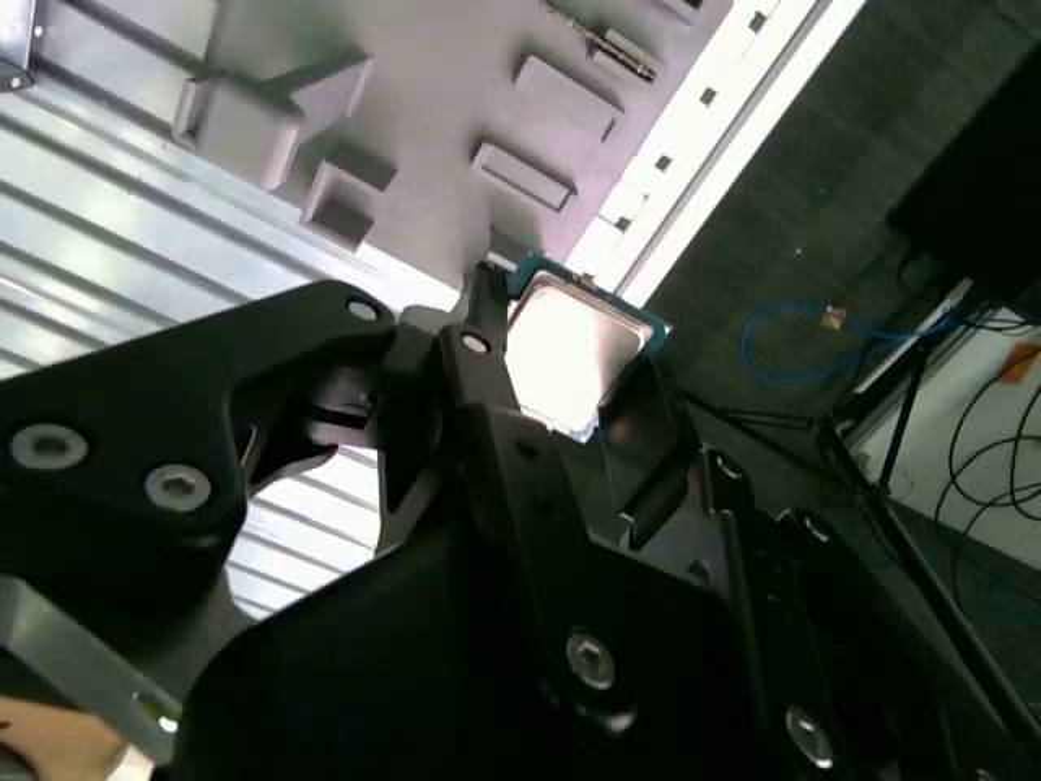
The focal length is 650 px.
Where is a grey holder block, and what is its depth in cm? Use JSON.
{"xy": [352, 179], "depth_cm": 31.9}
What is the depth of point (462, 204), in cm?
36.4
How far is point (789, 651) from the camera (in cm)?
7.9
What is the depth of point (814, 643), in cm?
8.3
